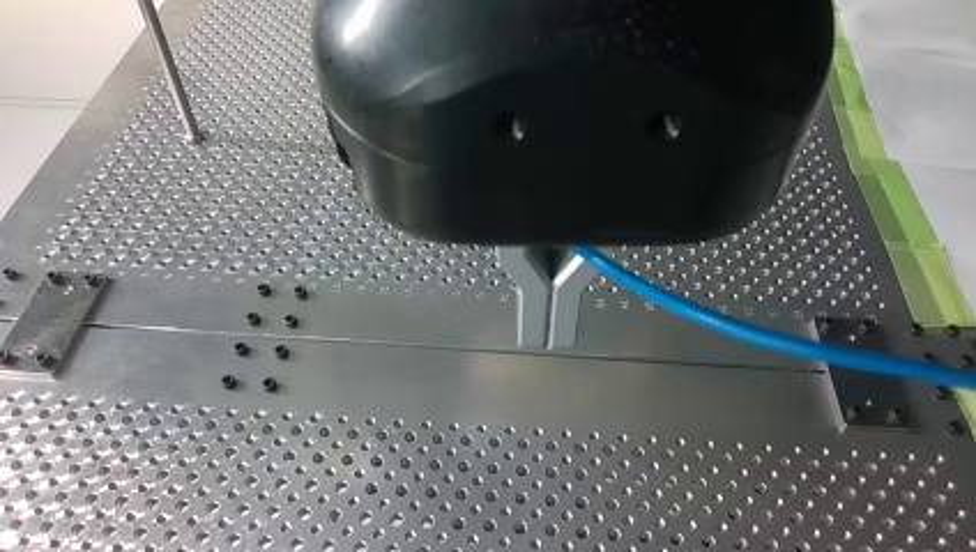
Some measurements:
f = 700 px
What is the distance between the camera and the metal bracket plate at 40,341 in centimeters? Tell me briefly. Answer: Around 53.4 centimeters.
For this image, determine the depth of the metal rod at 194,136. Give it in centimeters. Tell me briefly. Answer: The camera is 69.8 centimeters from the metal rod at 194,136.
